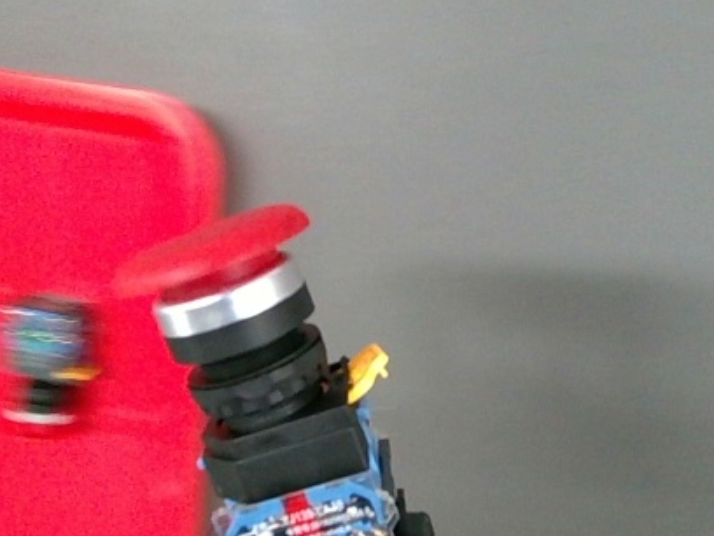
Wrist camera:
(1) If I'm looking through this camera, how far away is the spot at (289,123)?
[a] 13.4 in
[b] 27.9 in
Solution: a
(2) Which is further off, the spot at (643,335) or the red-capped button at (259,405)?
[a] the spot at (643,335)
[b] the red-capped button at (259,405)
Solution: a
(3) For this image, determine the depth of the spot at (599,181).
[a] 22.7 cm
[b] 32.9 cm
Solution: b
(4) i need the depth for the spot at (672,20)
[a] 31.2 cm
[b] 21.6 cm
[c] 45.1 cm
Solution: a
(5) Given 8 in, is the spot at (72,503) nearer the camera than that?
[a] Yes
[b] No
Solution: b
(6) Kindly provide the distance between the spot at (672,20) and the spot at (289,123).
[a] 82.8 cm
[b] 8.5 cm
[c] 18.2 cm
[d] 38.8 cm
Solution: c
